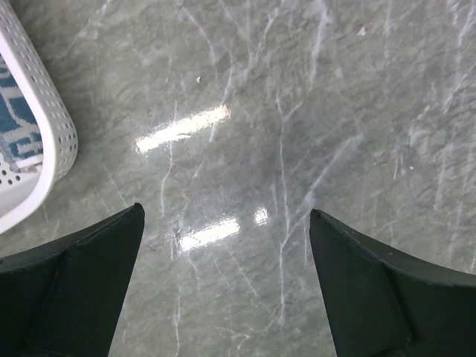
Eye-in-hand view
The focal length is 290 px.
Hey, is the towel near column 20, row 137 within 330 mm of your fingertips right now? Yes
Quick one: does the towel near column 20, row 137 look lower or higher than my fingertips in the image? Higher
